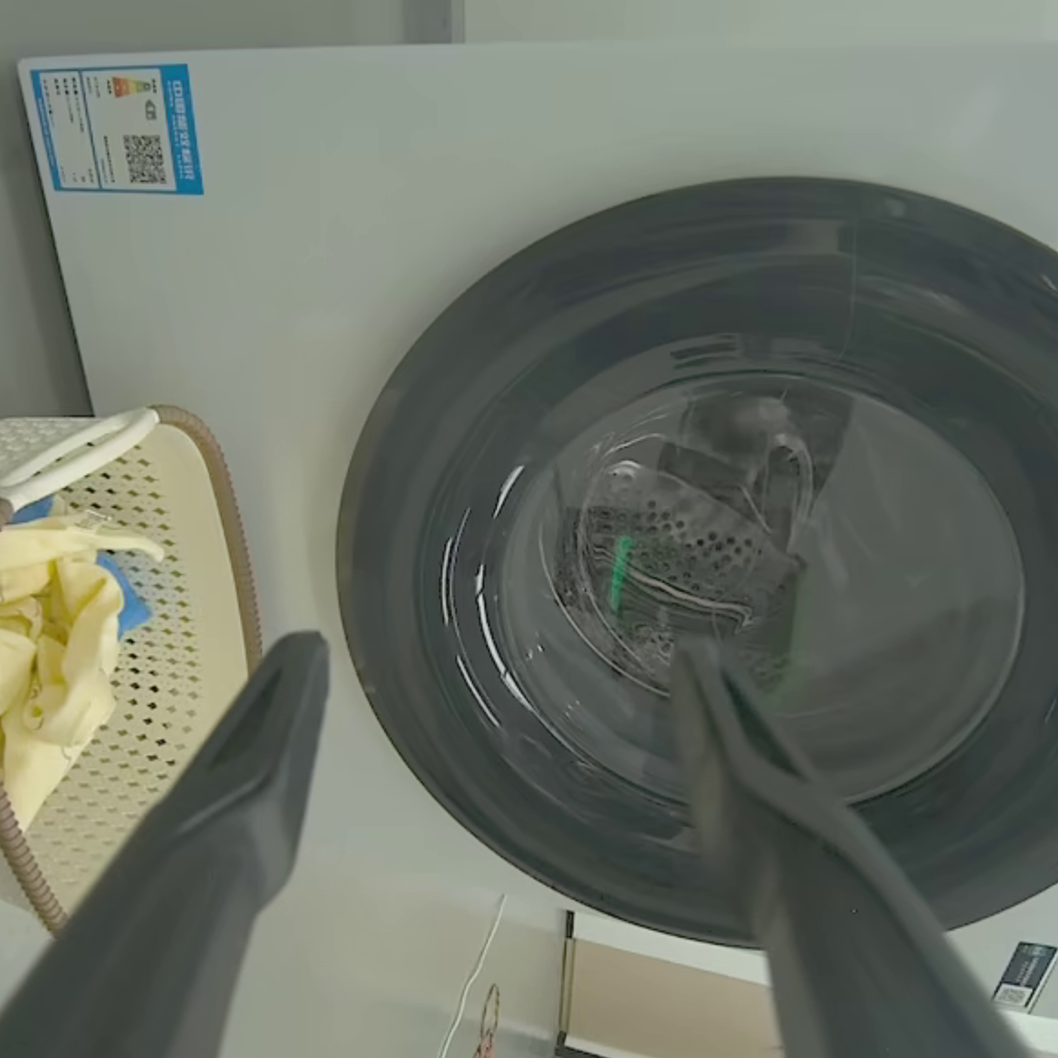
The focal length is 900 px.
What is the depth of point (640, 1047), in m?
4.262
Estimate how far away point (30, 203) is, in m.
0.552
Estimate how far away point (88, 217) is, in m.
0.525
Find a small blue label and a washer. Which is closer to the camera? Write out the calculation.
Small blue label: pixel (110, 110), depth ≈ 49.2 cm
Washer: pixel (871, 361), depth ≈ 44.2 cm
Comparison: 44.2 < 49.2
Closer: washer
